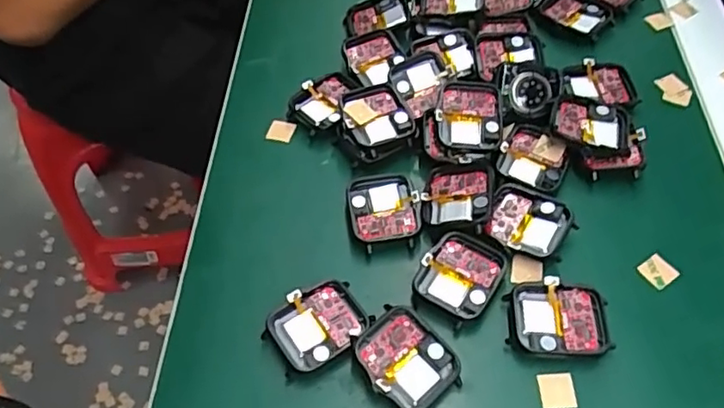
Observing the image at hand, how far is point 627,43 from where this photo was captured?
41.1 cm

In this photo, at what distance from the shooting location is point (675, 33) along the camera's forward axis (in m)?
0.42

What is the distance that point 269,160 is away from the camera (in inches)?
14.45

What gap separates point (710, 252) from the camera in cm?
31.5

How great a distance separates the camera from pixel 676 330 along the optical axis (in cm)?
29.2

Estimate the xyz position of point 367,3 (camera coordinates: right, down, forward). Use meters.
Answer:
(0.004, -0.141, 0.430)

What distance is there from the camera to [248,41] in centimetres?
42.6

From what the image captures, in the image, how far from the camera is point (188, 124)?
0.76 meters

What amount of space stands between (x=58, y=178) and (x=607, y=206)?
2.730 ft

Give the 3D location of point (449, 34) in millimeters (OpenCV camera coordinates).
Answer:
(58, -113, 404)

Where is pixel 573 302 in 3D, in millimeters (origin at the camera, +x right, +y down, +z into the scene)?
(102, 48, 293)

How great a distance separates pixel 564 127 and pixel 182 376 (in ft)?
0.79

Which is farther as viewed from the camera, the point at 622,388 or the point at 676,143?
the point at 676,143

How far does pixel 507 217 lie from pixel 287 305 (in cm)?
12.5

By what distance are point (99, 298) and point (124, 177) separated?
270mm

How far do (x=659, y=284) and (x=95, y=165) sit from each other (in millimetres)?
1176

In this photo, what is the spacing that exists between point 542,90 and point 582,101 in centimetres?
2.6

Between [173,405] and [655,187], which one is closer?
[173,405]

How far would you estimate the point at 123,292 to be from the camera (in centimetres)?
112.1

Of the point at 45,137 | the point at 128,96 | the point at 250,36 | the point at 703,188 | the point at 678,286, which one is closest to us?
the point at 678,286

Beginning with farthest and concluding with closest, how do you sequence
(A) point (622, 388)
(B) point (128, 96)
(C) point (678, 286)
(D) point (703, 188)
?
(B) point (128, 96)
(D) point (703, 188)
(C) point (678, 286)
(A) point (622, 388)

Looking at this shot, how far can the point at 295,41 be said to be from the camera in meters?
0.42

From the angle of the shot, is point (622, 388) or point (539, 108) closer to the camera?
point (622, 388)
